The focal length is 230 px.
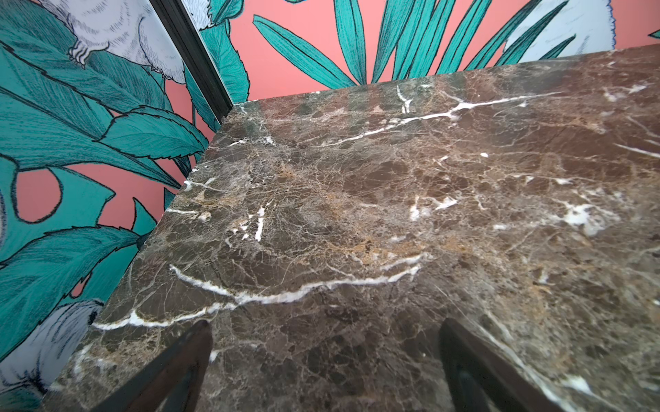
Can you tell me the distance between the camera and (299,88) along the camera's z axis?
0.425m

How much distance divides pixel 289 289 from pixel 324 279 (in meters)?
0.030

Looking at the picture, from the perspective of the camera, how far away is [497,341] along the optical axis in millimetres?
141

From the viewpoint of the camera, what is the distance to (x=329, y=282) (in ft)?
0.606

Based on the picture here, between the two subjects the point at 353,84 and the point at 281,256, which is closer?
the point at 281,256

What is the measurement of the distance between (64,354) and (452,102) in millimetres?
504

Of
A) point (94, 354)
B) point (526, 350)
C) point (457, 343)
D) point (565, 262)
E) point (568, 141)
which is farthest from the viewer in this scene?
point (568, 141)

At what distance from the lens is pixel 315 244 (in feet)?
0.685

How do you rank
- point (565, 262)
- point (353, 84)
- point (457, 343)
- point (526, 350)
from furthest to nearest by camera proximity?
point (353, 84)
point (565, 262)
point (526, 350)
point (457, 343)

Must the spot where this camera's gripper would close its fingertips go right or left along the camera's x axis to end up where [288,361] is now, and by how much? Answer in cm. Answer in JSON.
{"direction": "left", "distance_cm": 2.3}

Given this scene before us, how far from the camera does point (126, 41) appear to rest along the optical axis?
30.1 cm

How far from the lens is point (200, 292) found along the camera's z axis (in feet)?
0.667

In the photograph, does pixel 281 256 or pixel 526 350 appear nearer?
pixel 526 350

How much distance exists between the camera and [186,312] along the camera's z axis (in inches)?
7.64

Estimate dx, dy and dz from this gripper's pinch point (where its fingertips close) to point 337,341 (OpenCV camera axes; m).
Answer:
(0.011, 0.041, 0.064)

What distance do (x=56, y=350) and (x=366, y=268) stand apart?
31.2 cm

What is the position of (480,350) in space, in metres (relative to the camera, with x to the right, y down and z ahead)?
(0.052, 0.046, 0.076)

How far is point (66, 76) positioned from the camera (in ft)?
0.791

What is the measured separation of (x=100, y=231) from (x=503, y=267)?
398 mm

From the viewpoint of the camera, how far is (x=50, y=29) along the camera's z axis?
0.230 meters

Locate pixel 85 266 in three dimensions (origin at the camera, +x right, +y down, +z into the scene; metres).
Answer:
(-0.258, 0.070, 0.251)

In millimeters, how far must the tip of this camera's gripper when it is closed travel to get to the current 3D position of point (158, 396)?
54

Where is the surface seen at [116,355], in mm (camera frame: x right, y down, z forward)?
(-164, 117, 184)

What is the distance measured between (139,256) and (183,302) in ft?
0.293

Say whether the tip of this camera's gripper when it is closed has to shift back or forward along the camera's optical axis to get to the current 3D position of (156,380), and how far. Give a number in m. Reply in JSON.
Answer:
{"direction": "back", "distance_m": 0.029}

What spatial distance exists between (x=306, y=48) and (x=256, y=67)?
0.096 metres

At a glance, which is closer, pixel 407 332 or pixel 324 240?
pixel 407 332
